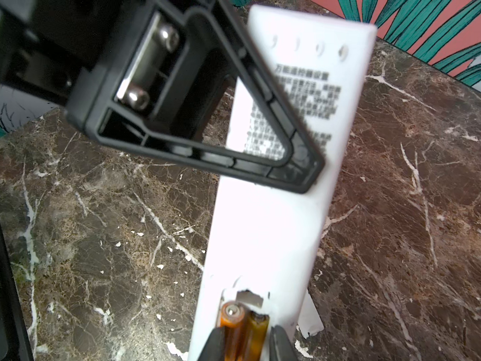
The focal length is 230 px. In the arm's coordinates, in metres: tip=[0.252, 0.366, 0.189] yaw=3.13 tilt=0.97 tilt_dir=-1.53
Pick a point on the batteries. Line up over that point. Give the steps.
Batteries: pixel (233, 320)
Spot straight below the gripper: (244, 338)
Error right in the picture ≈ -0.004 m
Error up in the picture ≈ 0.006 m
Picture right, in the arm's axes = (cos(yaw), sin(yaw)) = (cos(3.13), sin(3.13)) = (-1.000, 0.012)
Picture up, in the arm's axes = (-sin(yaw), cos(yaw)) = (-0.012, -1.000)
Move = error right × picture right + error up × picture up = -0.004 × (-1.000, 0.012) + 0.006 × (-0.012, -1.000) = (0.004, -0.006) m
Goal = tip + move = (0.252, 0.366) + (0.004, -0.006) = (0.256, 0.360) m
Length of the move = √(0.004² + (-0.006)²) = 0.007 m
Lined up already (within 0.02 m)? 0.007 < 0.02, so yes
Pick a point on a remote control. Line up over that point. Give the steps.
Remote control: pixel (277, 227)
Spot straight below the gripper: (244, 338)
Error right in the picture ≈ 0.016 m
Error up in the picture ≈ 0.038 m
Picture right, in the arm's axes = (cos(yaw), sin(yaw)) = (cos(3.13), sin(3.13)) = (-1.000, 0.012)
Picture up, in the arm's axes = (-sin(yaw), cos(yaw)) = (-0.012, -1.000)
Move = error right × picture right + error up × picture up = 0.016 × (-1.000, 0.012) + 0.038 × (-0.012, -1.000) = (-0.016, -0.038) m
Goal = tip + move = (0.252, 0.366) + (-0.016, -0.038) = (0.236, 0.328) m
Length of the move = √((-0.016)² + (-0.038)²) = 0.041 m
Lined up already (within 0.02 m)? 0.041 ≥ 0.02, so no
